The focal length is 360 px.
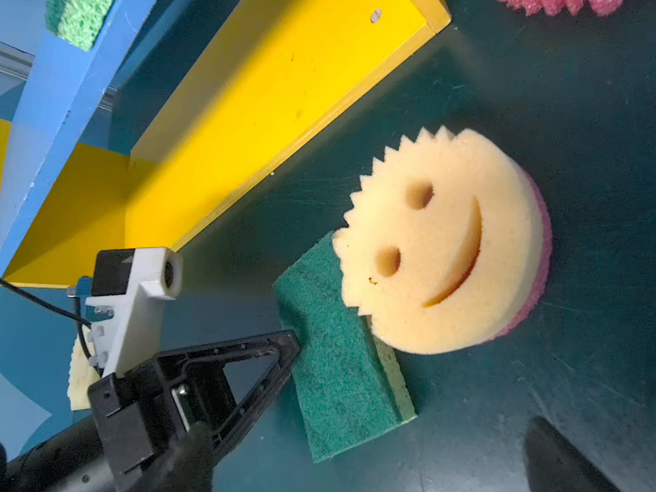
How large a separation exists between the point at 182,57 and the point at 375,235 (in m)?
0.473

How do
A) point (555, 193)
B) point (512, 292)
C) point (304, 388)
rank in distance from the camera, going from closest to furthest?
point (512, 292) < point (555, 193) < point (304, 388)

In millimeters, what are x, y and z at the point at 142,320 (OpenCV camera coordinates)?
(-117, 44, 242)

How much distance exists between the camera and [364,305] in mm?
182

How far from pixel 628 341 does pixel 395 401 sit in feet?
0.363

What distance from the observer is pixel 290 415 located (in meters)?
0.269

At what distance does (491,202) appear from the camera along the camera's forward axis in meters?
0.143

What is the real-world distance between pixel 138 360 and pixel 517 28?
285mm

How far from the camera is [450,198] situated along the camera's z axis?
157 millimetres

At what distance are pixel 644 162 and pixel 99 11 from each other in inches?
10.38

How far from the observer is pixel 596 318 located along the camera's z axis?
143mm

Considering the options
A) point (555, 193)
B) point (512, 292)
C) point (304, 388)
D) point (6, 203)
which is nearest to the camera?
point (512, 292)

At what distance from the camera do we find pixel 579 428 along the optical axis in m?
0.144

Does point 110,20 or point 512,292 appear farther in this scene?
point 110,20

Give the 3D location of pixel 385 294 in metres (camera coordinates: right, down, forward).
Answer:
(0.029, 0.022, 0.175)

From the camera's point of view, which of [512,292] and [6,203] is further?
[6,203]

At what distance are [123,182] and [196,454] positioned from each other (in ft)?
1.828

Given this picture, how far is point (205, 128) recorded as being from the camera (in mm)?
406

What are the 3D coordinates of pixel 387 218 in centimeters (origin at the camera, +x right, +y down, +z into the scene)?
(3.2, -1.4, 18.1)

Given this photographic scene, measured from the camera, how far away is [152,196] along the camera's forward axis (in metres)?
0.487

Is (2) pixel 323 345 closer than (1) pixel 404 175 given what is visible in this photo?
No

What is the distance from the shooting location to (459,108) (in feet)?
0.661

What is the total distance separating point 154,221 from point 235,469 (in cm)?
29.6
